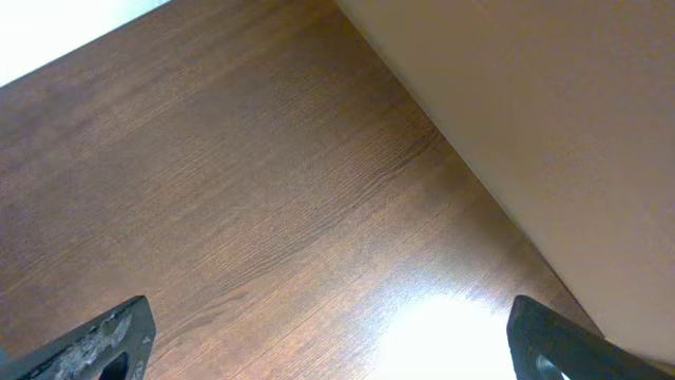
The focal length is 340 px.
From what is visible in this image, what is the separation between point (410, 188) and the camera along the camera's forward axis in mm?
513

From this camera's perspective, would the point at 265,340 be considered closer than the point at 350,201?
Yes

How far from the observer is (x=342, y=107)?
52.4cm

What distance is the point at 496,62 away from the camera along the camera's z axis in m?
0.378

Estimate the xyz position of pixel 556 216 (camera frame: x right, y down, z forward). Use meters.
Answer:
(0.289, 0.037, 0.442)

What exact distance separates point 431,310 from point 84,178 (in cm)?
50.4

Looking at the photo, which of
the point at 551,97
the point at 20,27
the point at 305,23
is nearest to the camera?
the point at 551,97

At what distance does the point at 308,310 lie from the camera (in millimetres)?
457

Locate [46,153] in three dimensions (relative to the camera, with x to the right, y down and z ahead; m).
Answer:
(-0.382, -0.047, 0.450)

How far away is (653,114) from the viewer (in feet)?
0.921

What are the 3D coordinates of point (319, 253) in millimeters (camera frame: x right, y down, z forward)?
(-21, 90, 474)

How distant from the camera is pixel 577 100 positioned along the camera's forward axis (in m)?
0.327

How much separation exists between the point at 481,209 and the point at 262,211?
0.328 metres

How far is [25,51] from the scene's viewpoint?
17.35 inches

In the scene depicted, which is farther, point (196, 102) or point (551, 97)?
point (196, 102)

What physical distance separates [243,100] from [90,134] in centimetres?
21.0

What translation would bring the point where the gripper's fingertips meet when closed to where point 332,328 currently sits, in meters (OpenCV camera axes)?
(-0.002, 0.152, 0.361)

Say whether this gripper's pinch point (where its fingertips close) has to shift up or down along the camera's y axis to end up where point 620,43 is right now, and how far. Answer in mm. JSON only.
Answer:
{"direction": "up", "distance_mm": 150}

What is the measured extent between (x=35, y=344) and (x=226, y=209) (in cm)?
26.9

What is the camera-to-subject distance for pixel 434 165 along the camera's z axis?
52.6 cm

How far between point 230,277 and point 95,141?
26.1 cm

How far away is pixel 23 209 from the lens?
0.432 meters

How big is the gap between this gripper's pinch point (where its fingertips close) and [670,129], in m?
0.340

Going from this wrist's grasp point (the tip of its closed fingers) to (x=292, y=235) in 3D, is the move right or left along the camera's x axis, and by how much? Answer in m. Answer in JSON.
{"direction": "left", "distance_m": 0.057}

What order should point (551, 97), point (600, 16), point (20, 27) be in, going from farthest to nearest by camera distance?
point (20, 27), point (551, 97), point (600, 16)

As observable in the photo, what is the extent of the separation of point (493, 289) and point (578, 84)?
12.01 inches

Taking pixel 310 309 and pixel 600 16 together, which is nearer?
pixel 600 16
